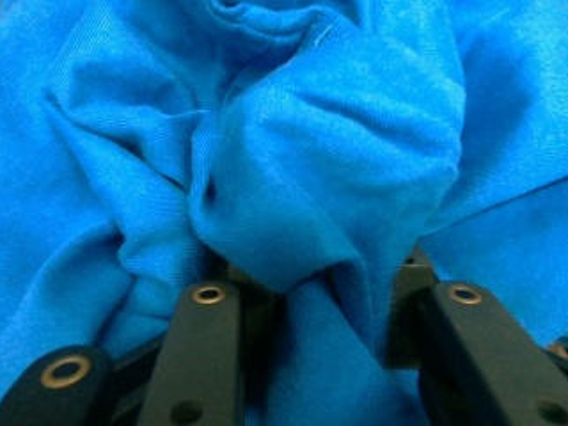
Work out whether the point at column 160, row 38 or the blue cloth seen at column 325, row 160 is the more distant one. The point at column 160, row 38.
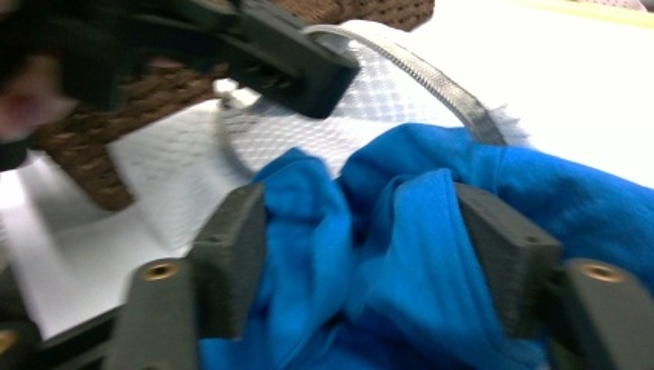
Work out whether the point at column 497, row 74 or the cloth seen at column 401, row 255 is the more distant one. The point at column 497, row 74.
